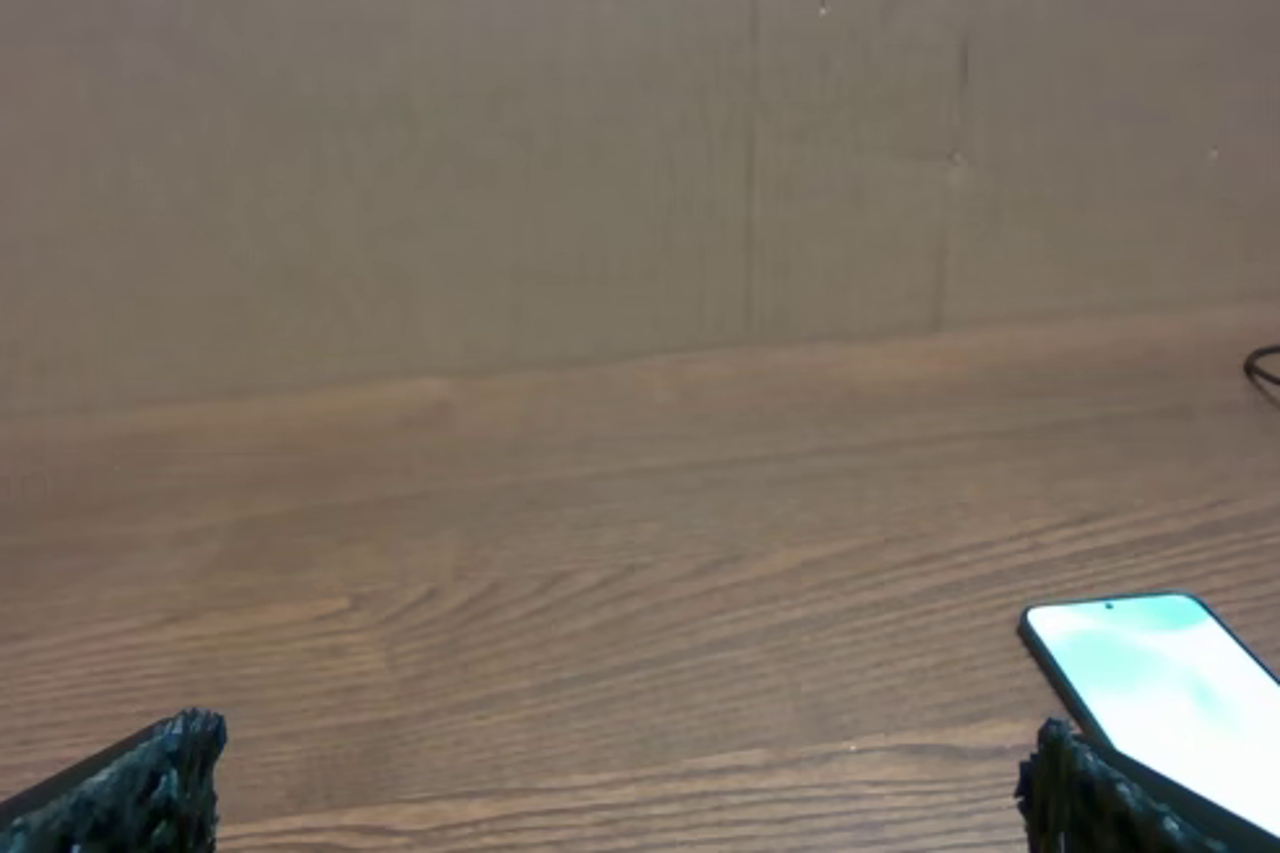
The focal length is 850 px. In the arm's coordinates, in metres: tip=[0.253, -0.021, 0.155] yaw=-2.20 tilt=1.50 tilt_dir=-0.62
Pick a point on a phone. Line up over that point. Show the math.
Phone: pixel (1169, 690)
Going straight down, the gripper lands: below the picture
Offset right in the picture ≈ 0.190 m
Offset up in the picture ≈ 0.161 m
Picture right, in the arm's axes = (cos(yaw), sin(yaw)) = (cos(-2.20), sin(-2.20)) = (-0.589, -0.808)
Picture up, in the arm's axes = (-sin(yaw), cos(yaw)) = (0.808, -0.589)
Move = offset right × picture right + offset up × picture up = 0.190 × (-0.589, -0.808) + 0.161 × (0.808, -0.589) = (0.018, -0.248) m
New position = tip + move = (0.253, -0.021) + (0.018, -0.248) = (0.271, -0.269) m
Length of the move = √(0.018² + (-0.248)²) = 0.249 m
Lined up to begin with (within 0.02 m)? 0.249 ≥ 0.02, so no
